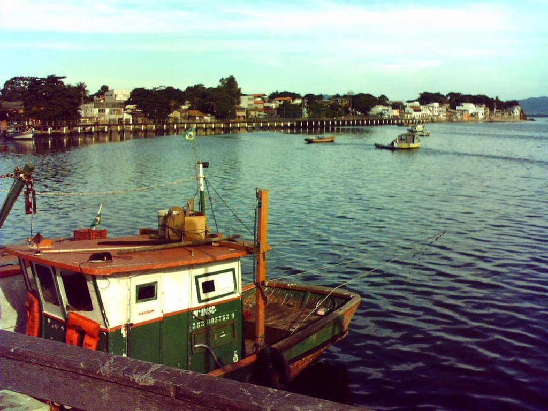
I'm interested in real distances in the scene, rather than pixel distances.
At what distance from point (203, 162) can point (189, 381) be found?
506 inches

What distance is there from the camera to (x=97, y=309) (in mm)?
10609

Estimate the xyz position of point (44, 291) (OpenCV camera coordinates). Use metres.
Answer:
(-4.57, 1.71, 11.52)

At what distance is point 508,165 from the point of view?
71.7 meters

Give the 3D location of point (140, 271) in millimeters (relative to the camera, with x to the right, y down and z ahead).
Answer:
(-2479, 1217, 10742)

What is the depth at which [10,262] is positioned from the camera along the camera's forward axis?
14820 millimetres

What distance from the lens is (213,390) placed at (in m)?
3.98

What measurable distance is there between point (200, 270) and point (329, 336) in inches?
183

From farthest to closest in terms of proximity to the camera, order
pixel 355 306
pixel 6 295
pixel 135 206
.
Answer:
1. pixel 135 206
2. pixel 355 306
3. pixel 6 295

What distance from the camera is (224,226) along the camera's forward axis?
106 ft

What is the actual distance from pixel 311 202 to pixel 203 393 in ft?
123

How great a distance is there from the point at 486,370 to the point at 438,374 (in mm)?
1334

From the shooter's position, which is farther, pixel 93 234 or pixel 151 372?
pixel 93 234

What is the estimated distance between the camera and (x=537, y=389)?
14117 millimetres

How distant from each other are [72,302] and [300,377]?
669 cm

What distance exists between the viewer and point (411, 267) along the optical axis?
2427cm

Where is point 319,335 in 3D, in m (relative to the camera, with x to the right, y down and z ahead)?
(1.15, 3.27, 14.51)

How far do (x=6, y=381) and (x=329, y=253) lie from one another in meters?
22.2

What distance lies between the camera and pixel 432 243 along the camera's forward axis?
93.4 ft

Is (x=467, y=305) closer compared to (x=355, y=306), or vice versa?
(x=355, y=306)

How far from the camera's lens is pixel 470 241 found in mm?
28688

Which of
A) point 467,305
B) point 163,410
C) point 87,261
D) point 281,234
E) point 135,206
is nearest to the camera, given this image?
point 163,410

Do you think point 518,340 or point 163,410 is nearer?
point 163,410
